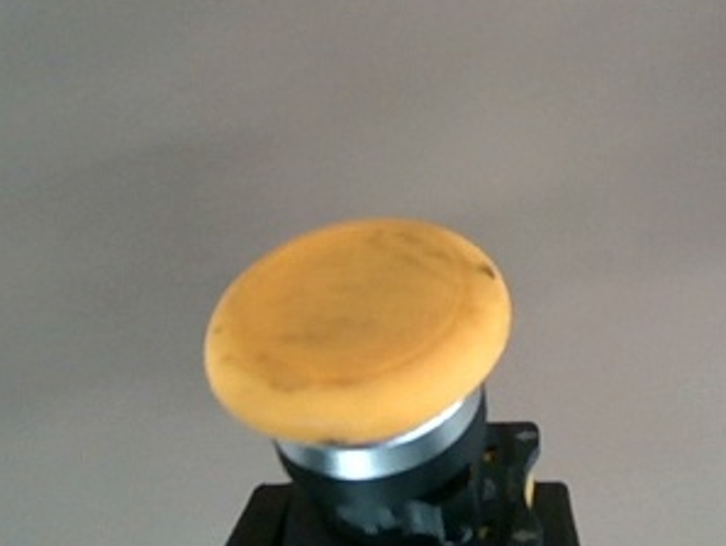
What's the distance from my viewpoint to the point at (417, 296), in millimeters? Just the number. 118
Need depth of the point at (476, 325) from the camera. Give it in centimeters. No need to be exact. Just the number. 12
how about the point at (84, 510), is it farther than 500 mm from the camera no
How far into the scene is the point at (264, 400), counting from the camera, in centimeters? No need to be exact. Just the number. 11
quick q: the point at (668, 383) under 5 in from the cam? no
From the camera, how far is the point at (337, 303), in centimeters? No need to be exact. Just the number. 12
